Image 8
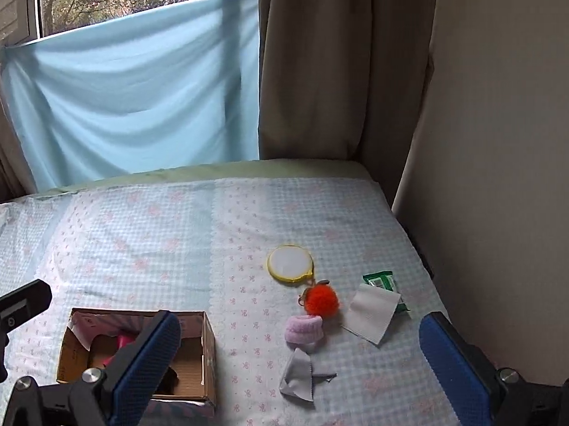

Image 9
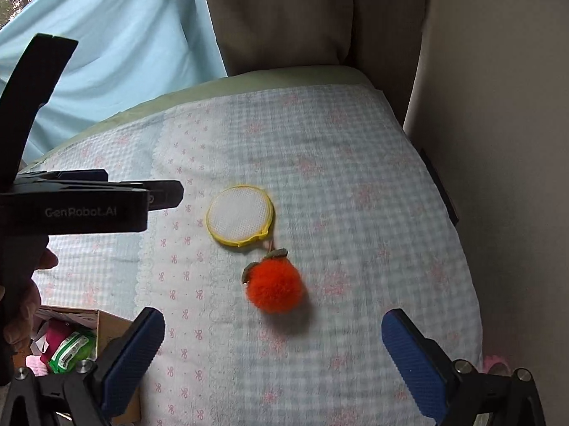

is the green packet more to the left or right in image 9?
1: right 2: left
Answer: 2
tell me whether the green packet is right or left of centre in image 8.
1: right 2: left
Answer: 1
